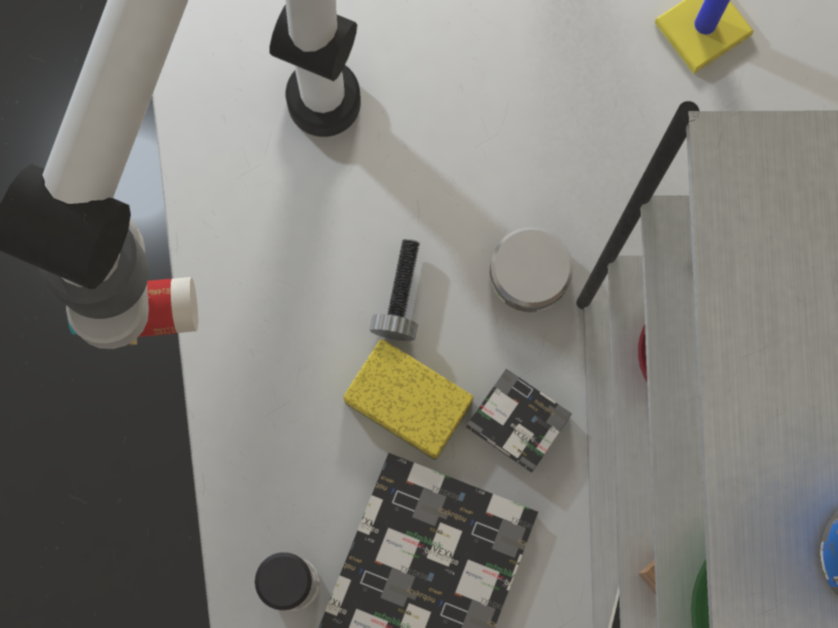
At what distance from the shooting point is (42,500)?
228.9 centimetres

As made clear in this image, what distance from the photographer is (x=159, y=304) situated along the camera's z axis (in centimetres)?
116.7

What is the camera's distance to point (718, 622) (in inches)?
35.28

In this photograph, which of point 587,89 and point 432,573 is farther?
point 587,89

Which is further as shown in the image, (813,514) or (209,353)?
(209,353)

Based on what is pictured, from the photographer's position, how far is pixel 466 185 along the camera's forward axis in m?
1.576

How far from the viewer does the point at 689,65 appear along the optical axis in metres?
1.596

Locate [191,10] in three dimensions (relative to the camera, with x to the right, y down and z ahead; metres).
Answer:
(-0.249, -0.332, 1.614)

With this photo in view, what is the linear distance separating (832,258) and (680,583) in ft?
0.948

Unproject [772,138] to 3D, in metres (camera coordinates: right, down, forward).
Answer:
(0.228, -0.114, 0.957)

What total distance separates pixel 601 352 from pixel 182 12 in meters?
0.728

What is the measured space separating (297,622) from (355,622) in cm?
6.1

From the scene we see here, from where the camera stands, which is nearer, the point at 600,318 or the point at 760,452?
the point at 760,452

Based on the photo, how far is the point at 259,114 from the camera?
1.591 meters

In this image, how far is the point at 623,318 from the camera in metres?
1.336

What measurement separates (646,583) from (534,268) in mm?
377

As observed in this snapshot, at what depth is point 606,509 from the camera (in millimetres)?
1498
